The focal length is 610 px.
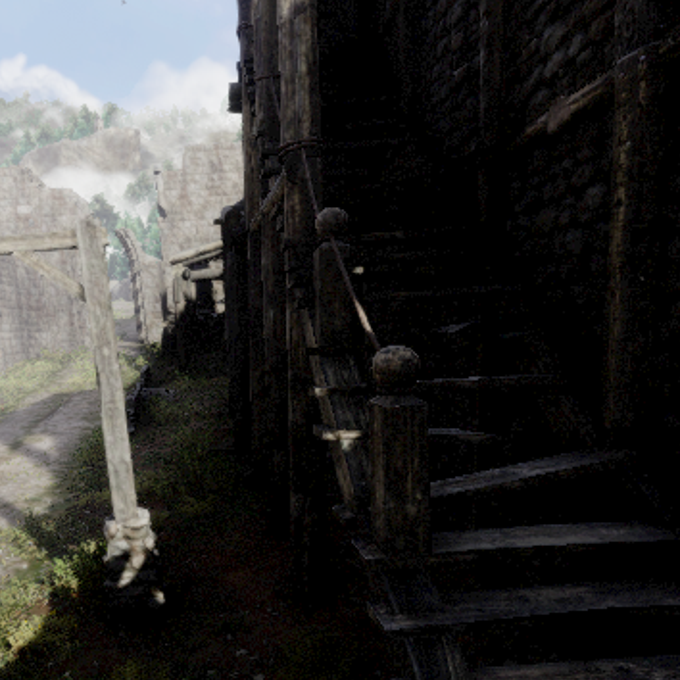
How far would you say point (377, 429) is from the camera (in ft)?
13.0

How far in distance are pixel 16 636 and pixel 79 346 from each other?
91.7ft

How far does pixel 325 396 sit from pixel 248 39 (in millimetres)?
8345

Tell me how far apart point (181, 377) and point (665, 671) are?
21131 millimetres

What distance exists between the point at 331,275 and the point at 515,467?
2245 millimetres

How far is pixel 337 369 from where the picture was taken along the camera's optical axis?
18.4 ft

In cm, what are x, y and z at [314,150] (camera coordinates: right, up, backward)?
(-34, 197, -708)

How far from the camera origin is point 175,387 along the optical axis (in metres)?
23.0

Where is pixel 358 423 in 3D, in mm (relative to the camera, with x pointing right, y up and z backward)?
(126, -705, -5079)

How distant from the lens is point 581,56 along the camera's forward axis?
5.82 metres

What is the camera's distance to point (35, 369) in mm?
28923

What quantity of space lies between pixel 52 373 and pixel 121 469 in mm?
24078

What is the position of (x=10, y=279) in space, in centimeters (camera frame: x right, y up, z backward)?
(-1832, 339, -3253)

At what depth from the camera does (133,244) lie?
117 feet

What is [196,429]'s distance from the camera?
16.9 m

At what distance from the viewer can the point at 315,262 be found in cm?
584

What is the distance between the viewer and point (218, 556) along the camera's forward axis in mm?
8801
